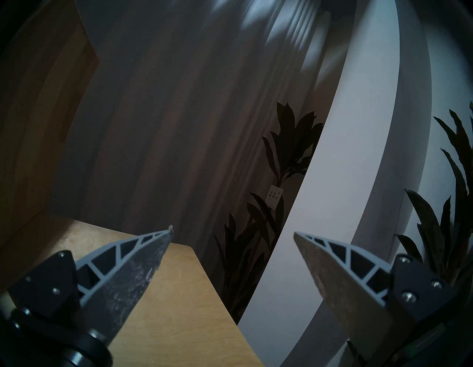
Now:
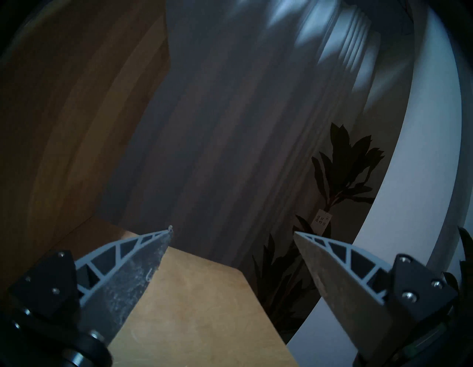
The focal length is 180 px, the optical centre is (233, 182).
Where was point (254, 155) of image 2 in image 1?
[206, 139]
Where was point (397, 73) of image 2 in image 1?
[346, 50]
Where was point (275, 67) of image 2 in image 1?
[220, 50]
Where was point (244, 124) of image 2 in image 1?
[193, 109]
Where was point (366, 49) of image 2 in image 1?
[315, 28]
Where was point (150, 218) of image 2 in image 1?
[108, 212]
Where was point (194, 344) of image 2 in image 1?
hidden
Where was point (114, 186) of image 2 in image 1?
[68, 184]
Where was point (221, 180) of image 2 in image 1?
[175, 167]
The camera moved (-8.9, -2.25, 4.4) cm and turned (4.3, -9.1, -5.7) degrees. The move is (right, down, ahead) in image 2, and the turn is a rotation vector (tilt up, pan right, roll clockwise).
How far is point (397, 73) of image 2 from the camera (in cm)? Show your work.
Match in image 1: (346, 50)
Lens distortion: too large to triangulate
Depth by eye ≈ 117.1 cm
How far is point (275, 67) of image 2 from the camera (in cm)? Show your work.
Match in image 1: (220, 50)
Lens distortion: too large to triangulate
Depth by eye ≈ 101.0 cm
